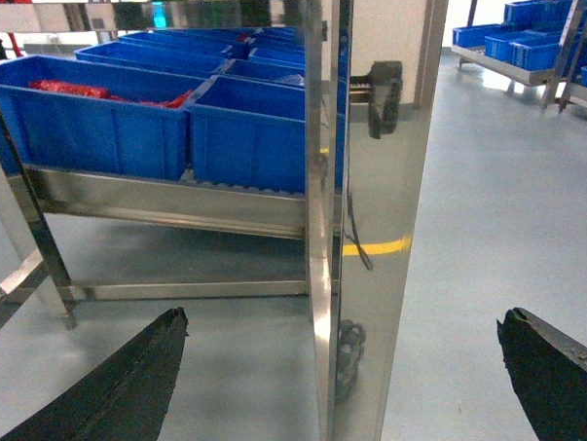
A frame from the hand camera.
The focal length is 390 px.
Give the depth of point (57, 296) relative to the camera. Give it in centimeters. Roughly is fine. Approx. 84 centimeters
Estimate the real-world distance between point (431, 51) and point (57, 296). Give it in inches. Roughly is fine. Approx. 36 inches
